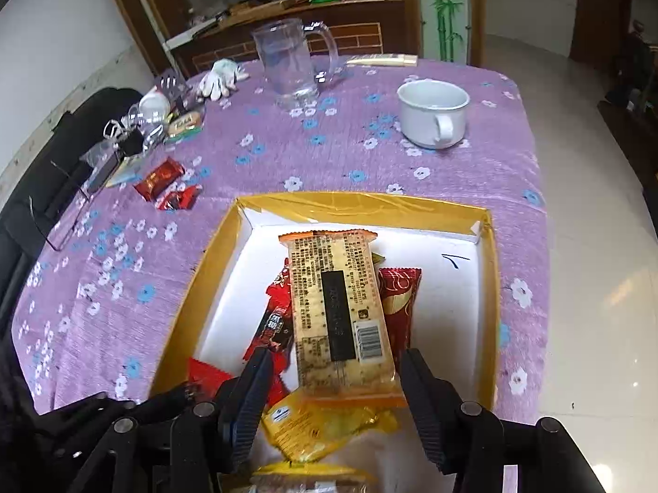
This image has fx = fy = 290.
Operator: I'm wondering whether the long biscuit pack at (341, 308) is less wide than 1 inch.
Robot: no
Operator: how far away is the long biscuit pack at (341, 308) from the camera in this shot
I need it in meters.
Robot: 0.179 meters
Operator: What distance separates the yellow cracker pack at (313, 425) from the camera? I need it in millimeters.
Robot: 163 millimeters
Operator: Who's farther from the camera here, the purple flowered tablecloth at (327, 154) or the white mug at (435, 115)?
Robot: the purple flowered tablecloth
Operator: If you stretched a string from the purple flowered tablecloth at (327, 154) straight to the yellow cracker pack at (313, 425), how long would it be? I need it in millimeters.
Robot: 301 millimeters
